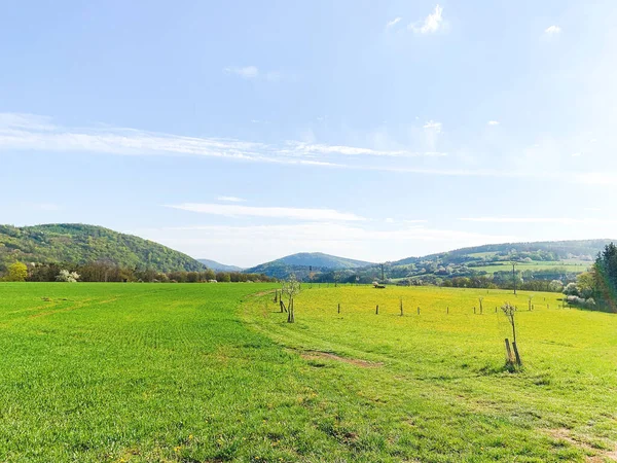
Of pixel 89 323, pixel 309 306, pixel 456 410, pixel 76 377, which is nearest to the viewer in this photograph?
pixel 456 410

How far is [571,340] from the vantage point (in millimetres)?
37406

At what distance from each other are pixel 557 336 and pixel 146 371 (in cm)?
4278

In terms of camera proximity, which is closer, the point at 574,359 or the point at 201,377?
the point at 201,377

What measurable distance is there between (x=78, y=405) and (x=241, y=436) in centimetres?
770

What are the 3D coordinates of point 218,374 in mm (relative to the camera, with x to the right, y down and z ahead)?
(-5084, 8048, 19469)

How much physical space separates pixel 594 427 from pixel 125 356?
990 inches

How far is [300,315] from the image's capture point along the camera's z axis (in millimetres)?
52156

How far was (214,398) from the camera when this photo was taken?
1543cm

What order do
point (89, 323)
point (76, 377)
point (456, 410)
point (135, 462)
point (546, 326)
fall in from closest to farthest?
point (135, 462)
point (456, 410)
point (76, 377)
point (89, 323)
point (546, 326)

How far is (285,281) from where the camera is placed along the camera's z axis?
57719 mm

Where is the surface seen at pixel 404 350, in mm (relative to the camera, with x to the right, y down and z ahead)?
(7705, 9518, 27609)

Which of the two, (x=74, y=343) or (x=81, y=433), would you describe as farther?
(x=74, y=343)

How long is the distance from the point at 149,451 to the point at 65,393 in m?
7.80

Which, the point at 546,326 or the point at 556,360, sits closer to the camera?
the point at 556,360

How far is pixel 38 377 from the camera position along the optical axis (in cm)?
1795

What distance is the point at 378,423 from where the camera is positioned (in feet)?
42.6

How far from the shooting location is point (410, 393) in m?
16.9

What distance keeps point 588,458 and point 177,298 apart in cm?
6806

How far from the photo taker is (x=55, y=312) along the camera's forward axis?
152 feet

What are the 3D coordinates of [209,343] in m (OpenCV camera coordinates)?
(-8.19, 9.21, 28.45)

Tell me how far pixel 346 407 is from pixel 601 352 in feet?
93.0

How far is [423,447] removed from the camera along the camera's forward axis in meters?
11.1
